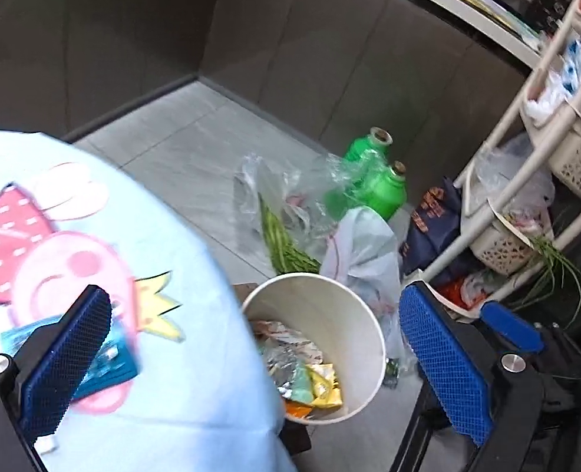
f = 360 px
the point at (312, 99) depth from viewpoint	1290 mm.
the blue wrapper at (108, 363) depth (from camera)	223 mm.
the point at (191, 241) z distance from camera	321 mm.
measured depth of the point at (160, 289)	282 mm.
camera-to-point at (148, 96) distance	1233 mm.
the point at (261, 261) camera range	1044 mm.
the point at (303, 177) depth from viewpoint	1064 mm.
